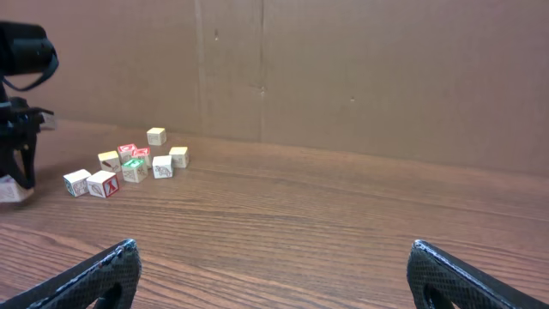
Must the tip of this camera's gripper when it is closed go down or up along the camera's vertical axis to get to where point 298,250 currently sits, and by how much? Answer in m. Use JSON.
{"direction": "down", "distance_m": 0.086}

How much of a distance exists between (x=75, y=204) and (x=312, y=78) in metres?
0.470

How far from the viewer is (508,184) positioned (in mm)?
506

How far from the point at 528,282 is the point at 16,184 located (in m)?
0.654

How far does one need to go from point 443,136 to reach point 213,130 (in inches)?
19.71

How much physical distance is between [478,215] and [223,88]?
526mm

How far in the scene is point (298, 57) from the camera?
0.560 m

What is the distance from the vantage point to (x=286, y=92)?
59.3cm

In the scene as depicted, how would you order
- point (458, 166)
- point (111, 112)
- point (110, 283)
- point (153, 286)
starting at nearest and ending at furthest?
point (110, 283) < point (153, 286) < point (458, 166) < point (111, 112)

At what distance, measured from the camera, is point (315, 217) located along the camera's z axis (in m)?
0.406

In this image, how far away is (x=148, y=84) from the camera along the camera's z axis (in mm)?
667

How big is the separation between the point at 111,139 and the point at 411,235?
64.2 cm

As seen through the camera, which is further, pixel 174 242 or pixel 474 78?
pixel 474 78

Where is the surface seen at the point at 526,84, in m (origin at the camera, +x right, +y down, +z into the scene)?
(0.448, -0.121, 0.486)

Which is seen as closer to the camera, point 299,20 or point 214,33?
point 299,20

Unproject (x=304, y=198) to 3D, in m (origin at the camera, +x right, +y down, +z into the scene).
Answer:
(0.053, 0.073, 0.448)

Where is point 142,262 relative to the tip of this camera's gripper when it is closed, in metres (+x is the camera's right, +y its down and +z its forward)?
(-0.150, 0.092, 0.227)

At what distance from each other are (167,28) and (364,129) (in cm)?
47.5

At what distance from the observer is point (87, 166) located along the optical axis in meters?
0.527

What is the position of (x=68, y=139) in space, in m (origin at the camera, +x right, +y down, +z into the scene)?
(-0.473, -0.032, 0.640)

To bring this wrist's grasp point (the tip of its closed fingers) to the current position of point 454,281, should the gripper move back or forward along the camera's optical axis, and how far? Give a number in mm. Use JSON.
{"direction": "back", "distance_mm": 23}

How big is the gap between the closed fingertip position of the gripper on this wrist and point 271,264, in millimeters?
248

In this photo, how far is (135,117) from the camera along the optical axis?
0.715 m

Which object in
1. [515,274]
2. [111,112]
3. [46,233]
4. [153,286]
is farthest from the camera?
[111,112]

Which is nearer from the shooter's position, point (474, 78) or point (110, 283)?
point (110, 283)

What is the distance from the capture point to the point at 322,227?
38.6 centimetres

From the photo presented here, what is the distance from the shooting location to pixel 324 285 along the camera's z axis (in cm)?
30.0
